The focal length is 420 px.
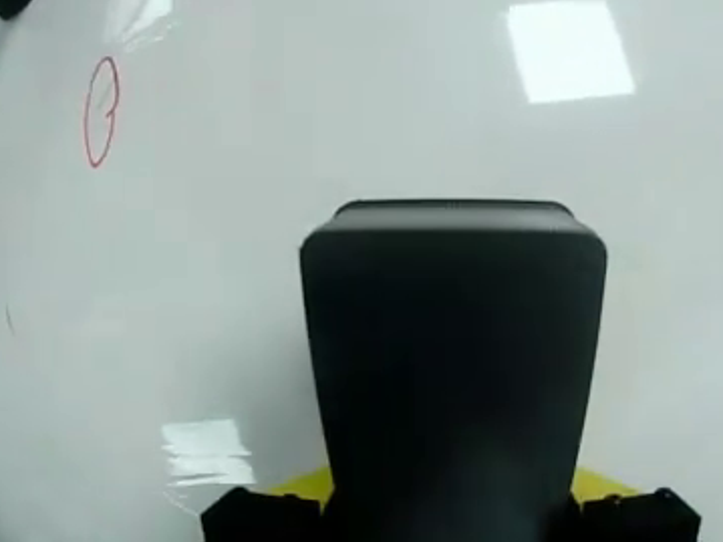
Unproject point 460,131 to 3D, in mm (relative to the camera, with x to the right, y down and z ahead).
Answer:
(29, -43, 122)

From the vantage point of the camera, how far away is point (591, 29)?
4.32 inches

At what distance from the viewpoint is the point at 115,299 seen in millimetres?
153

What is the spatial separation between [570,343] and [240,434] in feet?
0.414

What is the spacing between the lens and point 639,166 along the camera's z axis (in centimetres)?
11.2

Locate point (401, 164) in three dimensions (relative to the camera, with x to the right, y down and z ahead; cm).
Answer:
(1.2, -3.3, 12.7)

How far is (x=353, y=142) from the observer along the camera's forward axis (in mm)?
129

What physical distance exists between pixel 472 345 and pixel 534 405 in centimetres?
1.7

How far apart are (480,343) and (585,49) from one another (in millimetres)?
109

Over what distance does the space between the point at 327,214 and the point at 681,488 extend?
6.78 inches

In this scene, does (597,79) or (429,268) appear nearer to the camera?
(429,268)

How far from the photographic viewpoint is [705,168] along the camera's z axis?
106 mm

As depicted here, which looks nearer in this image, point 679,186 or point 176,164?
point 679,186

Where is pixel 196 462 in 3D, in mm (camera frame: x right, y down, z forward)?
(-71, 75, 153)

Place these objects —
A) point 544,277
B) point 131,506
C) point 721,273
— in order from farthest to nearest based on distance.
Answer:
point 131,506
point 721,273
point 544,277

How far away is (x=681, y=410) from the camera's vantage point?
0.379 feet

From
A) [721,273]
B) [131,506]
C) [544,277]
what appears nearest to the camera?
[544,277]

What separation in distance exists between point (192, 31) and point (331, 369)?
0.465 feet

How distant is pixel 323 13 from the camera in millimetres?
127

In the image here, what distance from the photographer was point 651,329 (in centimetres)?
11.6

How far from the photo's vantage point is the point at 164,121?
0.465ft

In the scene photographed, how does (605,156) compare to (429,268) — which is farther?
(605,156)
